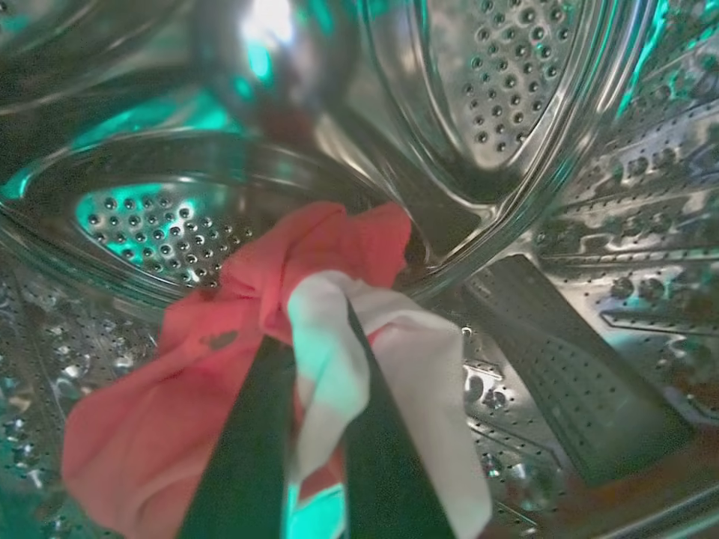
- In this picture, how far from the camera is pixel [108, 84]? (Unit: centimeters) Reply in plain English.
- Pixel [108, 84] is at a depth of 24.2 cm.
- What distance separates pixel [527, 213] from the camera? (Unit: centimeters) Reply in plain English.
- The scene depth at pixel [527, 213] is 35.8 cm.
- Which is the closer of the two, pixel [19, 93] or pixel [144, 277]? Reply in plain English.
- Looking at pixel [19, 93] and pixel [144, 277], the camera sits closer to pixel [19, 93].
- Checking: how far is pixel [46, 217] from my camera right now? (Unit: centimeters) Reply in plain English.
- In this image, the depth of pixel [46, 217] is roughly 24.8 cm.
- Is pixel [27, 66] nearer than 10 cm to the camera or not? Answer yes or no.
- no
- Report the depth value at pixel [110, 159]. (Unit: centimeters) Reply in plain English.
- Along the camera's viewing axis, pixel [110, 159] is 26.8 cm out.
